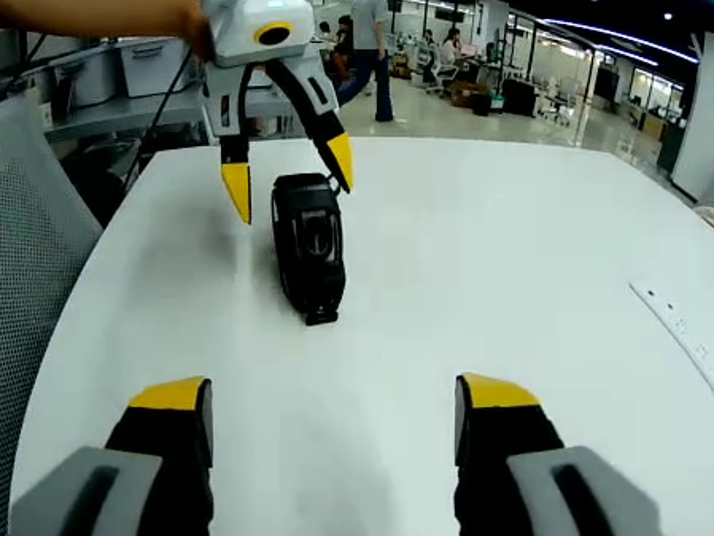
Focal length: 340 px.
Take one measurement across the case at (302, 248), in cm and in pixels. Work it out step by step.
Real size ~ 4.9 cm
Opposite edges: (275, 251), (342, 246)
Apparent size = sqrt((342 - 275)**2 + (251 - 246)**2) = 67 px
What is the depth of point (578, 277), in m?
0.289
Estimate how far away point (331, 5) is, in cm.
512.2
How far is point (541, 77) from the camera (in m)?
4.640
